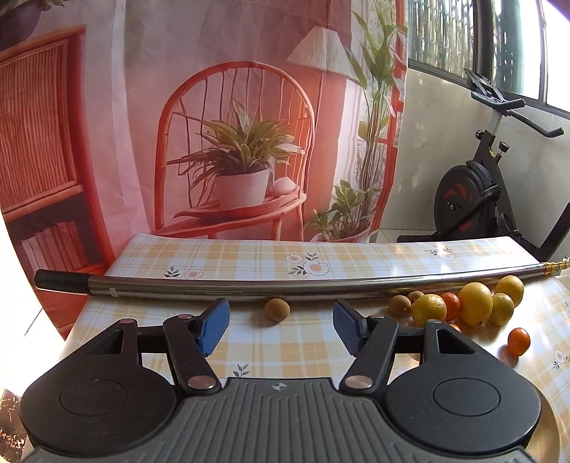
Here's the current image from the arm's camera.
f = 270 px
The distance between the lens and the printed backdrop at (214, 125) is 48.3 centimeters.
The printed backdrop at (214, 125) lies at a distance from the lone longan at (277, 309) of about 38.3 centimeters.
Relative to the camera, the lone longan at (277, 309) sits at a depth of 29.4 centimeters.
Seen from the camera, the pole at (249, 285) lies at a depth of 31.5 centimeters.
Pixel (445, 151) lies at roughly 129.4 centimeters from the camera.
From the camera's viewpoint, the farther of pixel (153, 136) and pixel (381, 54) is pixel (381, 54).
